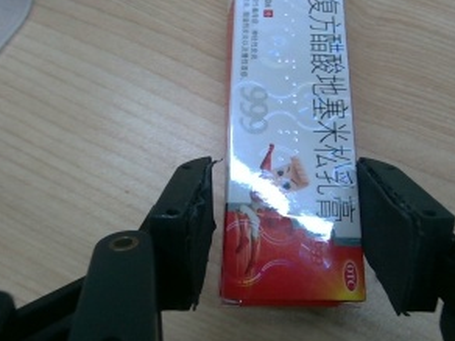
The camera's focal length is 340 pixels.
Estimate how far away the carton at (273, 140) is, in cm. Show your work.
Physical span ~ 3.4 cm
Endpoints: (228, 140), (352, 140)
Span in the image = 352 - 228 = 124 px
Distance = focal length * physical span / span in the image = 340 * 3.4 / 124 = 9.3 cm
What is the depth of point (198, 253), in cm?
8.0
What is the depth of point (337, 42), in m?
0.10
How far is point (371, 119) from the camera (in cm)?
13.7
